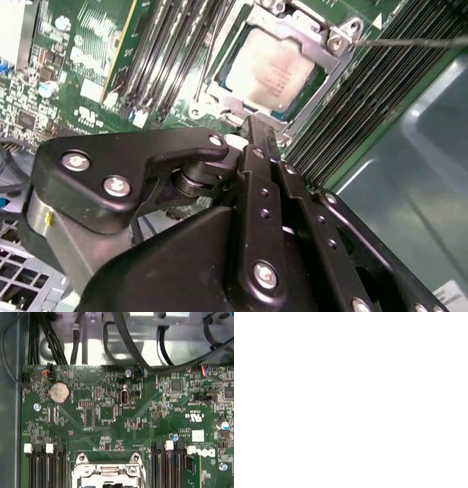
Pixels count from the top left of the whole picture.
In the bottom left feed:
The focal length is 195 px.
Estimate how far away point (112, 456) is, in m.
0.204
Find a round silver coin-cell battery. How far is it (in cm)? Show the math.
Location: (58, 392)
Edge pixels: (52, 385), (67, 400)
Size in the image = √((67 − 52)² + (400 − 385)²) = 21 px
Actual size ≈ 2.2 cm
Depth = focal length × actual size / size in the image = 195 × 2.2 / 21 = 20.4 cm
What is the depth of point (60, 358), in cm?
21.7
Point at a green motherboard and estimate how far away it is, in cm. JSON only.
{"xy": [106, 414], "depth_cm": 20.5}
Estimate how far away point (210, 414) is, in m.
0.208
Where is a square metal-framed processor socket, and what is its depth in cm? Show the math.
Location: (111, 469)
Edge pixels: (72, 482), (145, 482)
Size in the image = 145 − 72 = 73 px
Actual size ≈ 7.6 cm
Depth = focal length × actual size / size in the image = 195 × 7.6 / 73 = 20.3 cm
